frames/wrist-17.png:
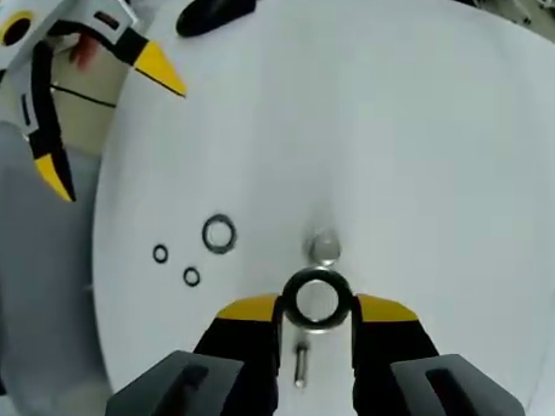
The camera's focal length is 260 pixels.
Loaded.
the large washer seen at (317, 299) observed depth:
213 millimetres
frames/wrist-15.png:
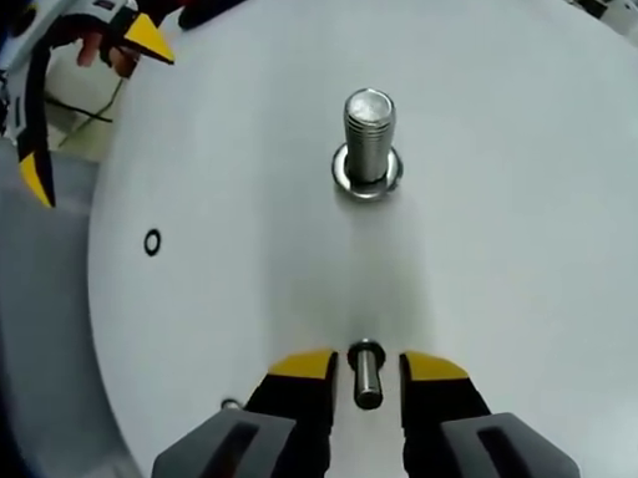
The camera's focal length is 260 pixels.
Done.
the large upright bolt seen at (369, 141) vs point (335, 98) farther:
point (335, 98)
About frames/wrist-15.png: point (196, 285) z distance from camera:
155 millimetres
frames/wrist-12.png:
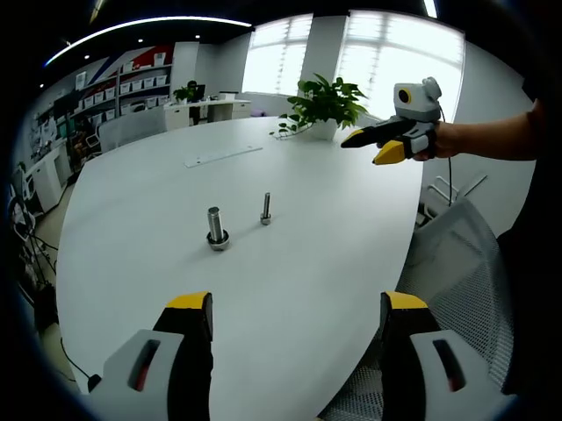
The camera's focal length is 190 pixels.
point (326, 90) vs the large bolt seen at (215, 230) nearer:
the large bolt seen at (215, 230)
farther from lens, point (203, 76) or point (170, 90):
point (203, 76)
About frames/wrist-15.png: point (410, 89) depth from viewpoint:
156 millimetres
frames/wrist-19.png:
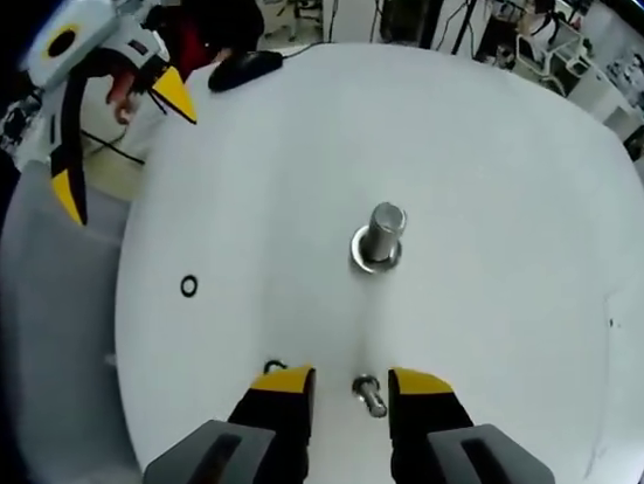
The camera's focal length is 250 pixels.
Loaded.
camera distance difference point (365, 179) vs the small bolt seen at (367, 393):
89 millimetres
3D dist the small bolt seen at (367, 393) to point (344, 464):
80 millimetres
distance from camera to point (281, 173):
222 millimetres
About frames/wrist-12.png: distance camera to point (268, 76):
3154 millimetres
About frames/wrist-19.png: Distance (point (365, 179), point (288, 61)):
253 millimetres
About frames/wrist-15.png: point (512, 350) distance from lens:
115 millimetres
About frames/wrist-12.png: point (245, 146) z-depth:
672 millimetres
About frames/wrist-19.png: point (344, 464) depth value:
131 millimetres
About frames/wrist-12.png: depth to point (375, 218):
410 millimetres
